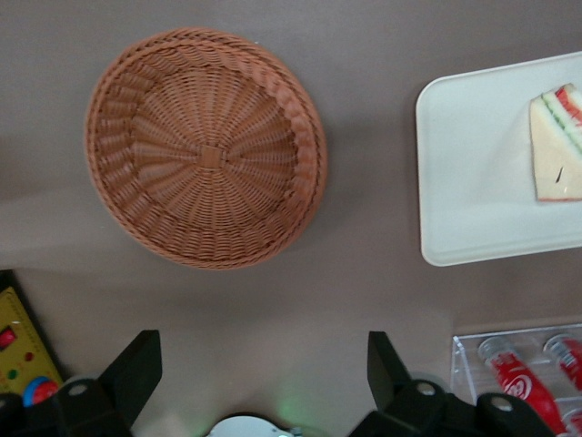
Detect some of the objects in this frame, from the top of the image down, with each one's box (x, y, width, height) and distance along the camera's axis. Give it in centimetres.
brown wicker basket: [85, 28, 241, 241]; 45.5 cm
white rectangular tray: [416, 52, 166, 214]; 49.4 cm
sandwich: [529, 84, 53, 117]; 42.1 cm
yellow control box: [0, 271, 63, 135]; 55.9 cm
clear plastic container: [450, 324, 132, 93]; 61.7 cm
red soda bottle: [477, 337, 90, 98]; 50.3 cm

